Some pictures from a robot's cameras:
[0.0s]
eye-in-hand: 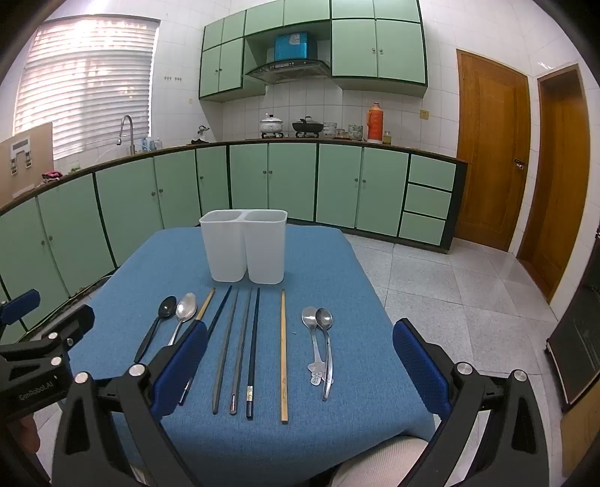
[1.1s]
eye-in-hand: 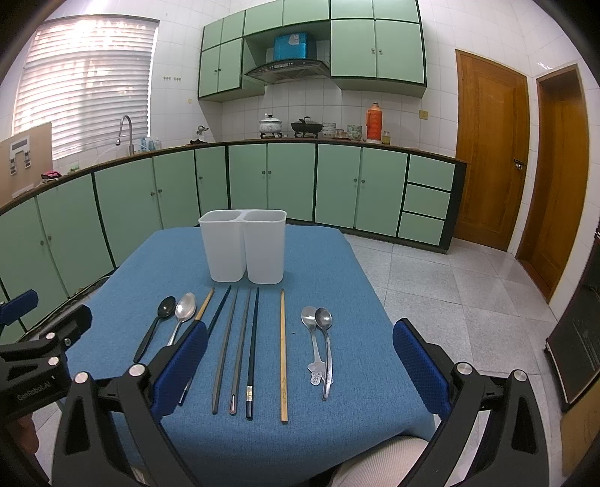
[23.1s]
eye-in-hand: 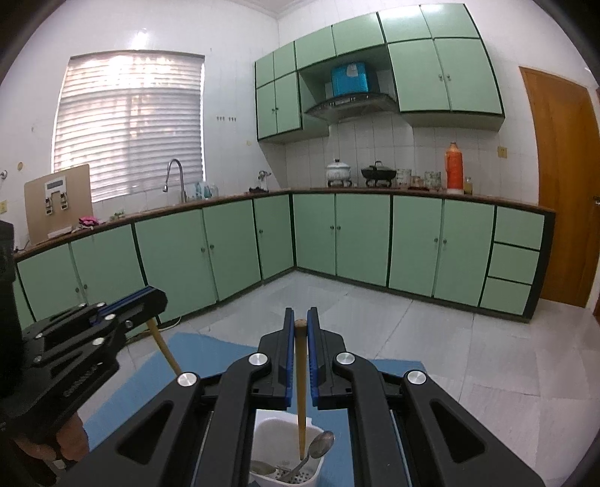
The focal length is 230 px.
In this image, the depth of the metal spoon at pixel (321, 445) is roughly 0.15 meters.
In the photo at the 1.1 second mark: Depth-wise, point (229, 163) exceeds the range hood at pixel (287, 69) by 0.52 meters.
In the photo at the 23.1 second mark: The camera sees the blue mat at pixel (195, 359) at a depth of 0.43 meters.
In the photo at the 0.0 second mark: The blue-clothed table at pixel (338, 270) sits 0.46 meters from the camera.
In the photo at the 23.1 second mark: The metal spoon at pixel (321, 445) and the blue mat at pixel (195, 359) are 0.37 meters apart.
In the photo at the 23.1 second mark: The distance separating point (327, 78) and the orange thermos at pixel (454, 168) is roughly 1.63 meters.
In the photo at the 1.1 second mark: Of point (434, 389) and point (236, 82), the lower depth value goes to point (434, 389).
